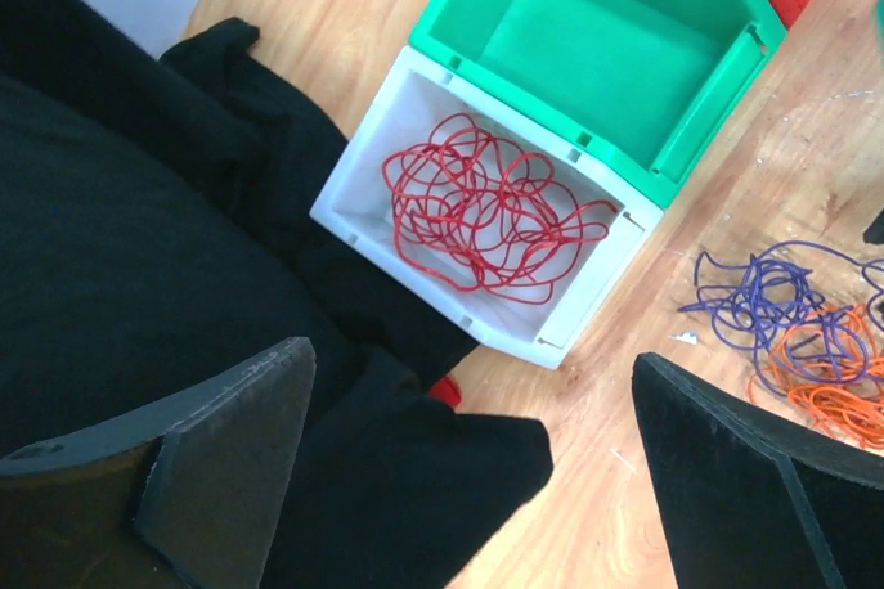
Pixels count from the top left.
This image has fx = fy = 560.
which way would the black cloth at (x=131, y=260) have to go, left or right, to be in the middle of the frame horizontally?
Right.

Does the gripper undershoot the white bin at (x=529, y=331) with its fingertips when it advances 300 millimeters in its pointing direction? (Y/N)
N.

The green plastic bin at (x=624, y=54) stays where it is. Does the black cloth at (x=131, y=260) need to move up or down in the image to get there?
Up.

